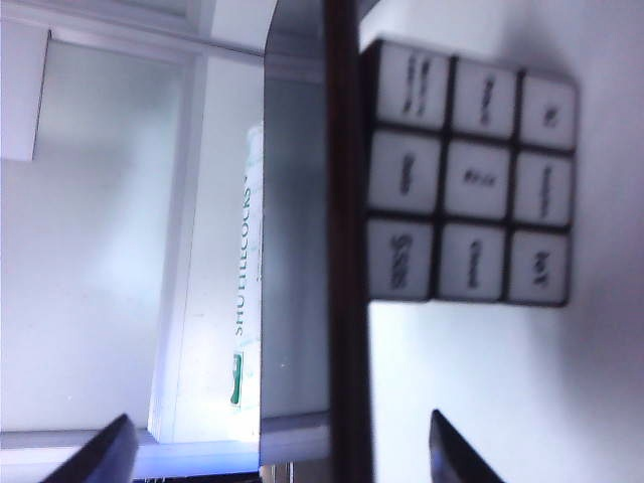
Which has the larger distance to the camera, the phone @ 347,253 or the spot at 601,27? spot at 601,27
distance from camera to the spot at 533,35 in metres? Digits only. 0.136
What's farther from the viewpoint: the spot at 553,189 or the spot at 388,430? spot at 388,430
